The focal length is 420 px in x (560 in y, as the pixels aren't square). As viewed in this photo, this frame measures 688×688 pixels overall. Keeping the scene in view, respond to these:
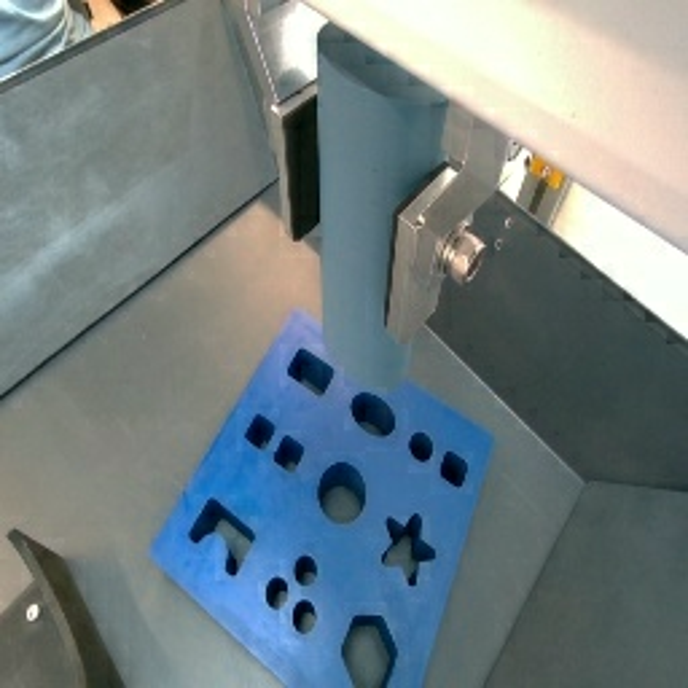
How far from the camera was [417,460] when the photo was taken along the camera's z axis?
0.389 m

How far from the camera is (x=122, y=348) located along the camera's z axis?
1.609 ft

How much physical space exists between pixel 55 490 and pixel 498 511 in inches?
17.58

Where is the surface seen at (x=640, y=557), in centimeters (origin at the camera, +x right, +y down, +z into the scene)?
(25.6, 13.5, 34.9)

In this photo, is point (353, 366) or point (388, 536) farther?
point (388, 536)

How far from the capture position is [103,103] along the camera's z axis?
49.8 cm

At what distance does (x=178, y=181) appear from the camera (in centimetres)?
54.4

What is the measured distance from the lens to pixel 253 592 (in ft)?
1.109

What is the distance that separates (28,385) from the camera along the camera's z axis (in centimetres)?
46.7

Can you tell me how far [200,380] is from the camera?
47.4cm

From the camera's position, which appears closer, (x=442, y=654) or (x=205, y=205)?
(x=442, y=654)

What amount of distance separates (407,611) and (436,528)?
0.058m

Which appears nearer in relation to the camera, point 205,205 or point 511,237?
point 511,237

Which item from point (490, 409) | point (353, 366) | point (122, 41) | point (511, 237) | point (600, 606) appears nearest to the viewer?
point (353, 366)

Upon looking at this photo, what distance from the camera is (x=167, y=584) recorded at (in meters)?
0.385

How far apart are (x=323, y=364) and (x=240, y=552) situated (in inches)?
6.20

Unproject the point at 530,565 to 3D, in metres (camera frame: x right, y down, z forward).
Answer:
(0.186, 0.160, 0.398)

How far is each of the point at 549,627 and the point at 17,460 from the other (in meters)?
0.525

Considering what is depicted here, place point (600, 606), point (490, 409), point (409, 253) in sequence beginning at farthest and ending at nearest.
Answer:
1. point (490, 409)
2. point (600, 606)
3. point (409, 253)

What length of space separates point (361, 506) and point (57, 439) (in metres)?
0.325

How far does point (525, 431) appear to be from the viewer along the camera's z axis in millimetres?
457

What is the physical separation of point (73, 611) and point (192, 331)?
241 millimetres

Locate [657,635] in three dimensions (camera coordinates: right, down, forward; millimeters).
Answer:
(236, 161, 306)
